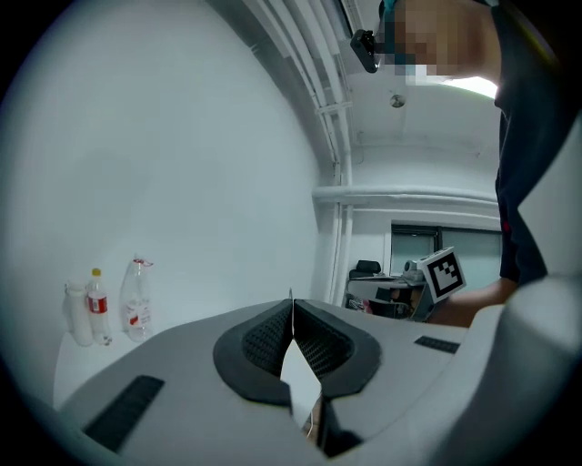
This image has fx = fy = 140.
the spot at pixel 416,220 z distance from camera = 1.78 metres
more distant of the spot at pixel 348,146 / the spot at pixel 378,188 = the spot at pixel 348,146
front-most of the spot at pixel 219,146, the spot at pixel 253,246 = the spot at pixel 219,146
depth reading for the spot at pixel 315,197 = 2.07 metres
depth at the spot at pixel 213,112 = 0.55 metres
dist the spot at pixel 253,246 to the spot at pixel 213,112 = 0.88 metres
